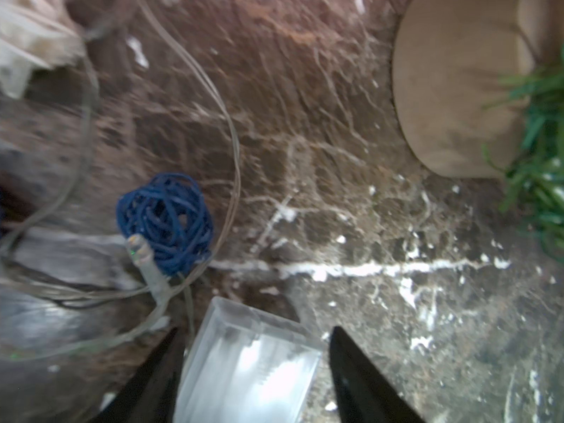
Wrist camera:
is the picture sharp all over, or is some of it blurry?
Some of it is blurry, especially towards the left side.

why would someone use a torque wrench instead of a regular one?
A torque wrench lets you tighten a bolt to a set torque, so it doesn't end up too loose or too tight.

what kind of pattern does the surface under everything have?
It's a dark, marble-like pattern with pale, crack-like veins and specks.

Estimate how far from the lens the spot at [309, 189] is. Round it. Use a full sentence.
The distance from the camera to the spot at [309, 189] is 0.12m.

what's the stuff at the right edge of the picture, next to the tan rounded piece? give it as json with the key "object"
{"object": "green grass-like strands"}

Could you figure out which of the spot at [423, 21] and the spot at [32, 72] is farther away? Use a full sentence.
As for the spot at [423, 21] and the spot at [32, 72], the farther away is the spot at [423, 21].

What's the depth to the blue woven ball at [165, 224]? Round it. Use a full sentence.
The z-distance from the camera to the blue woven ball at [165, 224] is 0.08m.

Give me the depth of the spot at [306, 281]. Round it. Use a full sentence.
The spot at [306, 281] lies at roughly 0.12m from the camera.

